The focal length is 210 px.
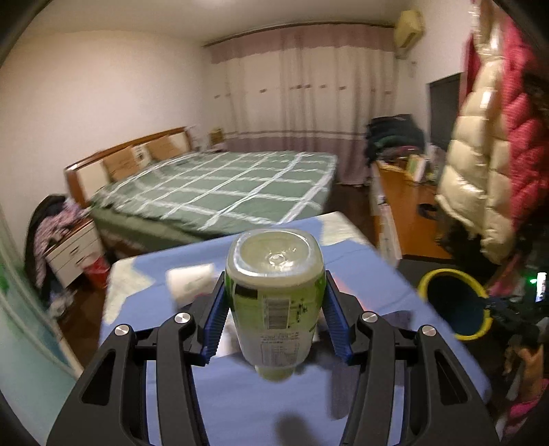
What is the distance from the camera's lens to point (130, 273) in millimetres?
402

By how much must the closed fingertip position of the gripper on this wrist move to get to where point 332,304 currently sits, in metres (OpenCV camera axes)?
(0.027, 0.000, -0.044)

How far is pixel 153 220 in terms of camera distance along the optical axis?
1.124m

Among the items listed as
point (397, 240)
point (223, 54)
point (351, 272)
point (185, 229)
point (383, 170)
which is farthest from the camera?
point (223, 54)

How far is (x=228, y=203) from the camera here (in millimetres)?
1173

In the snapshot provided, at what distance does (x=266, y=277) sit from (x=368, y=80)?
313.3 cm

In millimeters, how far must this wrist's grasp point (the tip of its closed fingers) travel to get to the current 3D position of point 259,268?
40

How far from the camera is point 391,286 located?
1.147 feet

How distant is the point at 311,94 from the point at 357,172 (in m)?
1.292

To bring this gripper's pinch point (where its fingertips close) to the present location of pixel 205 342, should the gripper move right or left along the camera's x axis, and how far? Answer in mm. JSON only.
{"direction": "left", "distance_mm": 24}

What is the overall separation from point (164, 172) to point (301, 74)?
7.355ft

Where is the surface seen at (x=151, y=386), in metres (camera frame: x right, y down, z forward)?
(-0.176, 0.234, 0.202)

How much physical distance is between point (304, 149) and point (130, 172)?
2.318 m

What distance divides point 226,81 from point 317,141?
70.22 inches

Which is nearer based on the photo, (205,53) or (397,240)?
(397,240)

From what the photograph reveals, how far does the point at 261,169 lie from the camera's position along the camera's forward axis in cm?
172.8

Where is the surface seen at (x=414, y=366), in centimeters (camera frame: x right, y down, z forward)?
(5.0, 4.9, 4.9)

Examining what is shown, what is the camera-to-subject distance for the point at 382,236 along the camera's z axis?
1148 mm

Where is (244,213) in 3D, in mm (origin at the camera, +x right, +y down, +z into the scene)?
(-137, -64, 1046)

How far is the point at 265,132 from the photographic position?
3.002 meters

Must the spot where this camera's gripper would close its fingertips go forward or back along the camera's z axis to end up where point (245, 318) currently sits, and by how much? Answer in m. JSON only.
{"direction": "back", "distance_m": 0.036}

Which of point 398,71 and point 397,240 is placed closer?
point 397,240

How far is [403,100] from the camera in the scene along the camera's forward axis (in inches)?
83.47

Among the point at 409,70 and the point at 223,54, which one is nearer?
the point at 409,70

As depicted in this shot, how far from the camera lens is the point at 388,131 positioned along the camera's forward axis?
6.715ft

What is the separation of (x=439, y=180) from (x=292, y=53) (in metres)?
2.545

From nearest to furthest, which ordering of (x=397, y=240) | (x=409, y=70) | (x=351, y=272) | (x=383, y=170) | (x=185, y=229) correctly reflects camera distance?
(x=351, y=272) < (x=397, y=240) < (x=185, y=229) < (x=383, y=170) < (x=409, y=70)
